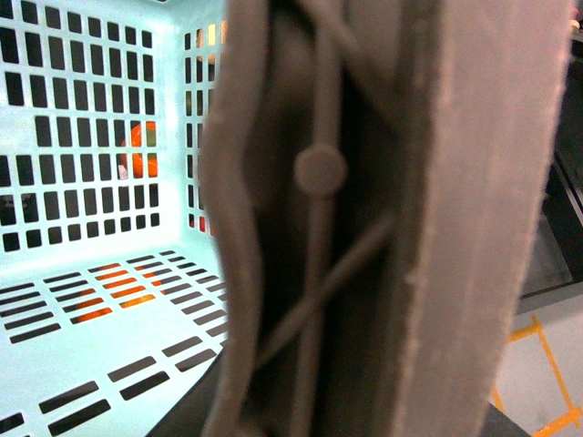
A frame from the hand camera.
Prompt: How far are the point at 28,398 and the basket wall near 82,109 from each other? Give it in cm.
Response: 19.4 cm

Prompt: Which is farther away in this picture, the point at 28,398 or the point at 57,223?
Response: The point at 57,223

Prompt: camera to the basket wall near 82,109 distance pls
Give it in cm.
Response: 26.5 cm

